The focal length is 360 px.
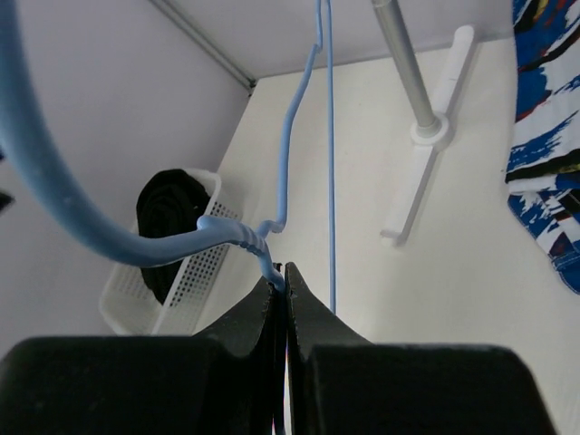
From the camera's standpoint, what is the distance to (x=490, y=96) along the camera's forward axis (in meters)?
0.50

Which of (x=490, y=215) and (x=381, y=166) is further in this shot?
(x=381, y=166)

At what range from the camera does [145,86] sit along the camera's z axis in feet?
2.56

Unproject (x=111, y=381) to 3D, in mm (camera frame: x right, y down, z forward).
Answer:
(-16, 14, 31)

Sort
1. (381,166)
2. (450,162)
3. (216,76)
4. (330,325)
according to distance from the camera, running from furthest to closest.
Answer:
(216,76)
(381,166)
(450,162)
(330,325)

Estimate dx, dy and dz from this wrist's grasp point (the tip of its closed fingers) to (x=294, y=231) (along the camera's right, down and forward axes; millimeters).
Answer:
(11, -1, 488)

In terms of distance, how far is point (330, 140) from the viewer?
0.64 m

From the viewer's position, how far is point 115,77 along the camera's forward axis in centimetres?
73.4

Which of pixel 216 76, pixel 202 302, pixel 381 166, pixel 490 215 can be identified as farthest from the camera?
pixel 216 76

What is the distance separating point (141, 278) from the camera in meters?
0.81

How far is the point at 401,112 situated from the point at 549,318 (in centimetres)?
36.8

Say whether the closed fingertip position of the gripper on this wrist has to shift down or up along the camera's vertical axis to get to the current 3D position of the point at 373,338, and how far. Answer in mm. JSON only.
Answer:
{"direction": "down", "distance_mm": 138}

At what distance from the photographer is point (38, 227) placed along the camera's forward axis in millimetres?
682

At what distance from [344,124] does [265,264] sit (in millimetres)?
577

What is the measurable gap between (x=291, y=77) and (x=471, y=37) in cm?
40.1

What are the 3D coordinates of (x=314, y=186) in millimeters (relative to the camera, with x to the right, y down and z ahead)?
(44, -62, 649)

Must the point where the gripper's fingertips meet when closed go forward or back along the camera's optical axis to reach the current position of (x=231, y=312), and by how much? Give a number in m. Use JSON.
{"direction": "back", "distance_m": 0.055}

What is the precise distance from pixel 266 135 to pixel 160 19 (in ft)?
1.14

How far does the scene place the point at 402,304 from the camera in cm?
46.9

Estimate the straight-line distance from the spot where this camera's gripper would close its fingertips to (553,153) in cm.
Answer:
31.1

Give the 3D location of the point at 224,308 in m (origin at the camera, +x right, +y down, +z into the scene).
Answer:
(-0.124, 0.166, 0.671)

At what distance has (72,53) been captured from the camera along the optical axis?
0.68 metres

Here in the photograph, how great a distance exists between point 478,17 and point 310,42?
31.6 centimetres

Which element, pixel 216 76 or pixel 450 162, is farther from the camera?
pixel 216 76

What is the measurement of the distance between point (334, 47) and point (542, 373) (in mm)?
640

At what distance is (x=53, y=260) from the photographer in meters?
0.71

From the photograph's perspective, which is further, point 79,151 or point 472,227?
point 79,151
